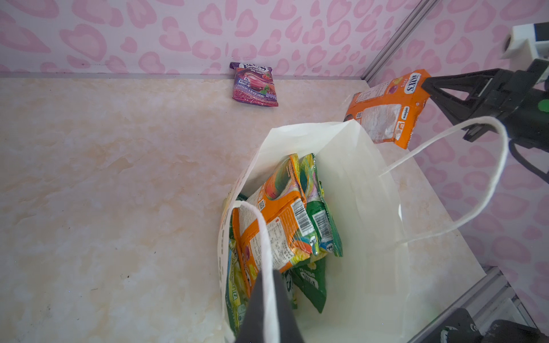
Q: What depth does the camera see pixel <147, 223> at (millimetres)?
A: 353
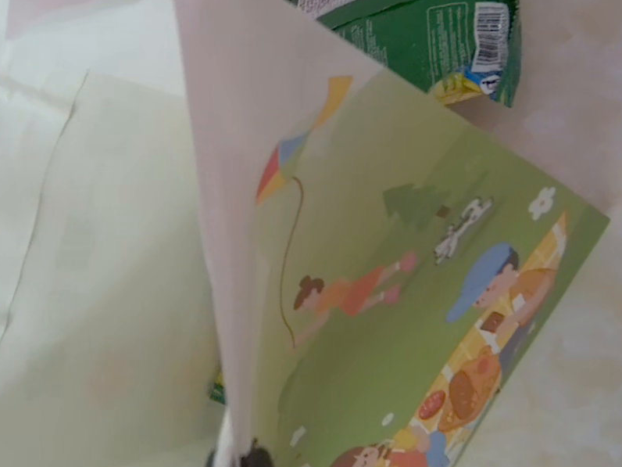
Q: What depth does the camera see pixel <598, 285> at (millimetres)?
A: 290
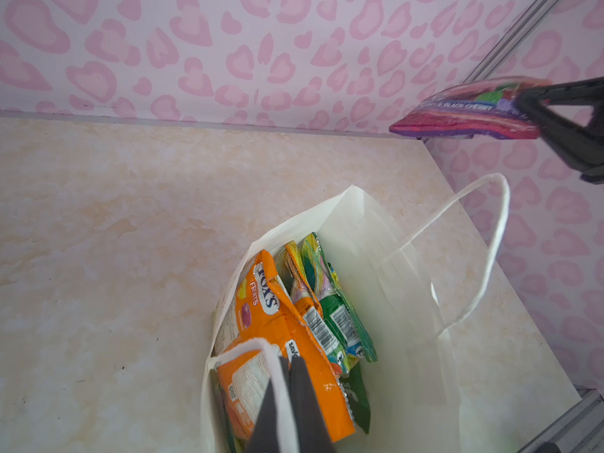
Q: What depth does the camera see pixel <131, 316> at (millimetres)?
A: 344
